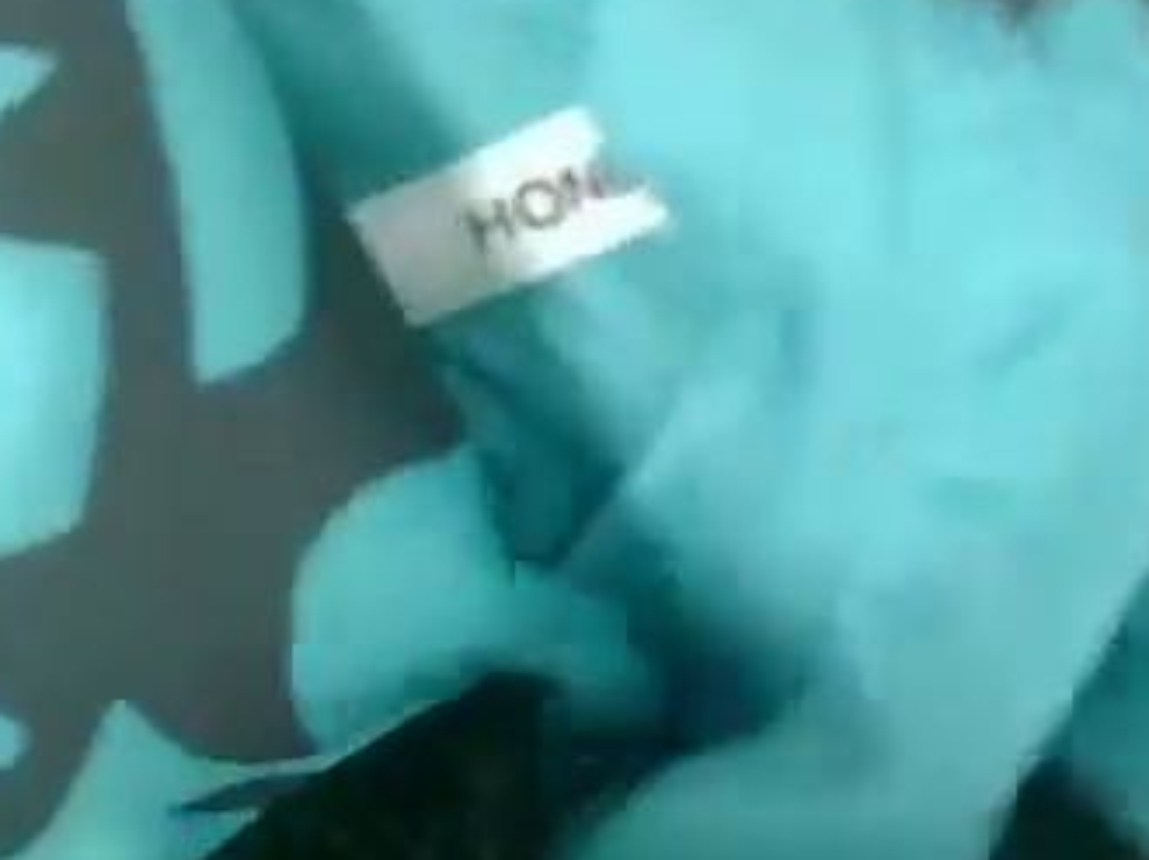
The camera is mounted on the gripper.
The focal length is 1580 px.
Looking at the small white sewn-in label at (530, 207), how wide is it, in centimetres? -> 1.1 centimetres wide.
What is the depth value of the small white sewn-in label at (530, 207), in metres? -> Roughly 0.126 metres from the viewpoint.
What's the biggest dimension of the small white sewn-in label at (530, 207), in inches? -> 0.8 inches.
